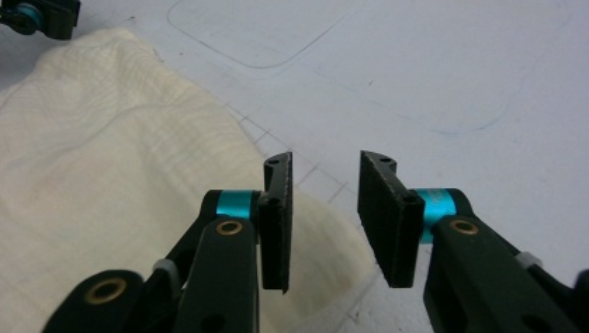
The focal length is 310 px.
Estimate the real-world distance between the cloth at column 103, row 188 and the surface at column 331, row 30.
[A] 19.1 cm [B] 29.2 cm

[A] 19.1 cm

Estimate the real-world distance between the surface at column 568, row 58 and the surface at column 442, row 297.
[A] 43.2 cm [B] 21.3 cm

[B] 21.3 cm

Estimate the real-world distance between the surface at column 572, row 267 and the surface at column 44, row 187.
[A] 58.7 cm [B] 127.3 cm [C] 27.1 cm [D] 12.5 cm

[C] 27.1 cm

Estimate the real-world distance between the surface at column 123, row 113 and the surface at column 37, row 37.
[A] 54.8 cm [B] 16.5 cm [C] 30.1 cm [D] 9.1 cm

[B] 16.5 cm

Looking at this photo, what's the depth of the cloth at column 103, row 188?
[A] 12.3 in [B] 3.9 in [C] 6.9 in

[C] 6.9 in

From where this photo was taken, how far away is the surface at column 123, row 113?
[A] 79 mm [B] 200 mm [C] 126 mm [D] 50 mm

[B] 200 mm

